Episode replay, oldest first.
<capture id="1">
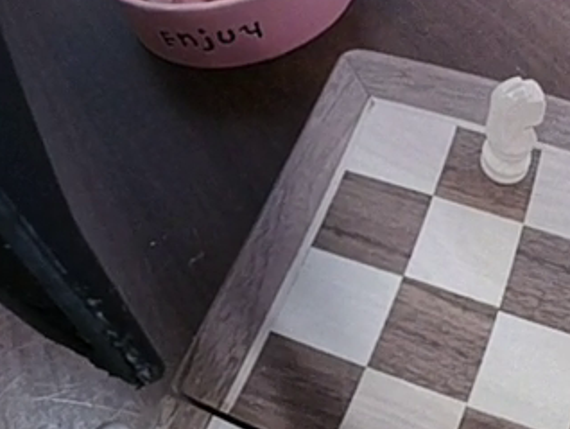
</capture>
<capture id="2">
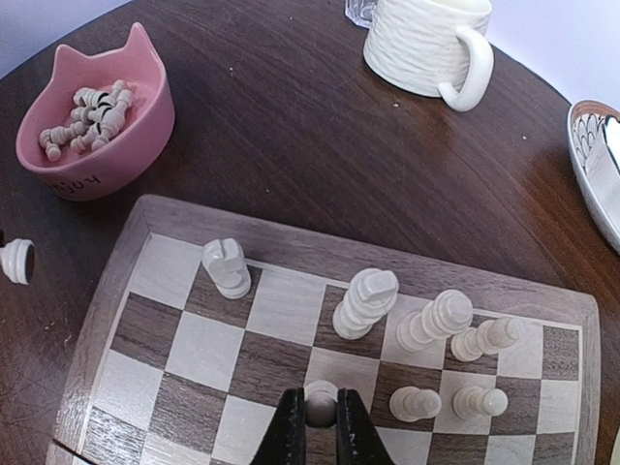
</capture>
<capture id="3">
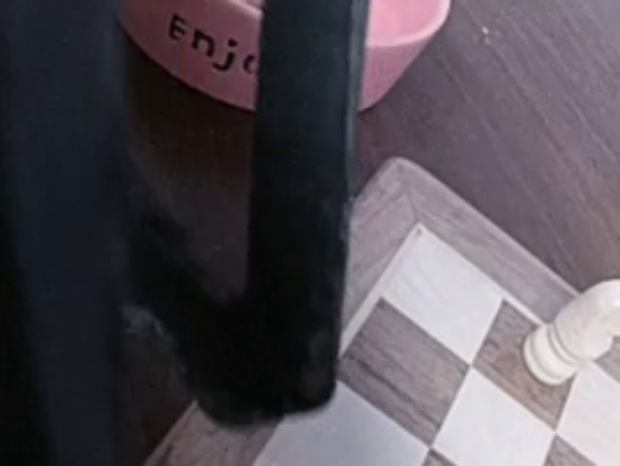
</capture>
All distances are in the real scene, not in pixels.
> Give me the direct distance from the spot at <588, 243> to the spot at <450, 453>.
0.146 metres
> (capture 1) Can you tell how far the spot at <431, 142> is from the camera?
0.203 metres
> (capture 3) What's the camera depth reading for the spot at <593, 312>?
0.192 metres
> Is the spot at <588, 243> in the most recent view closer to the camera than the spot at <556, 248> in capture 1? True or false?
false
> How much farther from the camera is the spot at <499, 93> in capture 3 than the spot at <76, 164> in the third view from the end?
0.076 metres
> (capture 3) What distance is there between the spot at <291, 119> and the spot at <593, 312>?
0.136 metres
